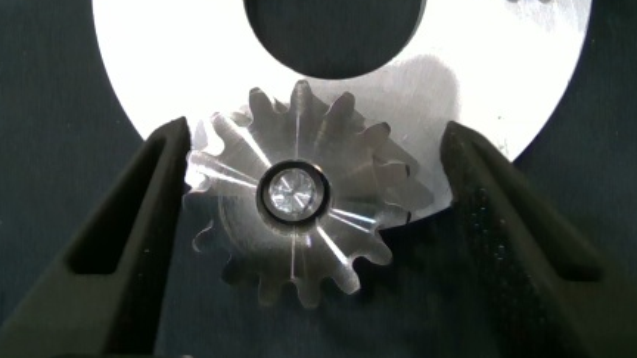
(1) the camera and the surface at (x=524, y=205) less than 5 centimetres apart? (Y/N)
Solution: N
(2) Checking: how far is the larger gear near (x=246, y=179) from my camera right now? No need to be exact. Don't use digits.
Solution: ten centimetres
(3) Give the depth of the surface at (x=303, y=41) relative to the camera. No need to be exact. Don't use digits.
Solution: fourteen centimetres
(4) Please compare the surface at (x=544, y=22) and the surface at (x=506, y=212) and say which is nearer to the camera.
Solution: the surface at (x=506, y=212)
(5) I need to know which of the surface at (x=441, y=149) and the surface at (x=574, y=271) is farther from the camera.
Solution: the surface at (x=441, y=149)
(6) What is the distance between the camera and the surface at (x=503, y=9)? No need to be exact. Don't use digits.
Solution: thirteen centimetres
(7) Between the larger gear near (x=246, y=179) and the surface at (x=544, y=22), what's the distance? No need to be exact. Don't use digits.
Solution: nine centimetres
